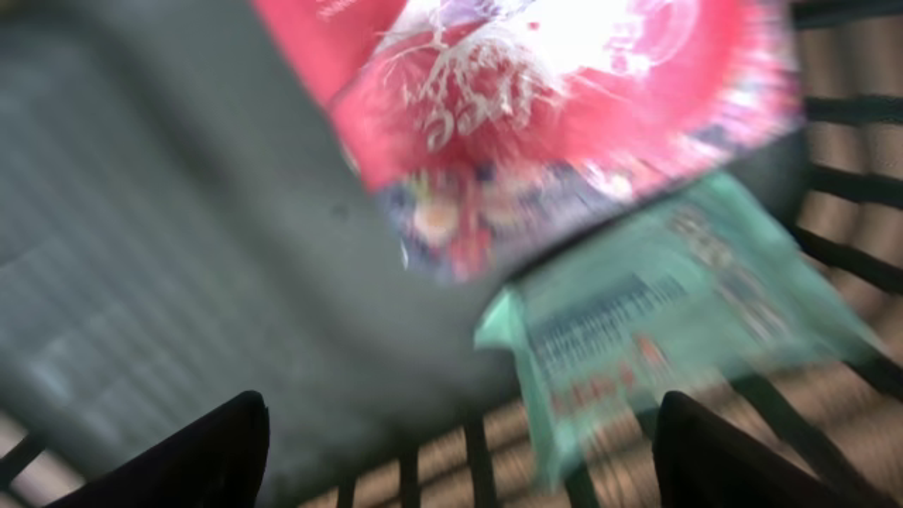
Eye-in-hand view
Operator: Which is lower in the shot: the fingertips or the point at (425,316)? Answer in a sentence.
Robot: The fingertips are lower in the shot.
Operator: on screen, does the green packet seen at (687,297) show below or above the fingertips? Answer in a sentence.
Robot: The green packet seen at (687,297) appears above the fingertips in the image.
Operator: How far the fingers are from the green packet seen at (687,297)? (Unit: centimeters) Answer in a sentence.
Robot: The gap from the gripper tips to the green packet seen at (687,297) is around 12.1 cm.
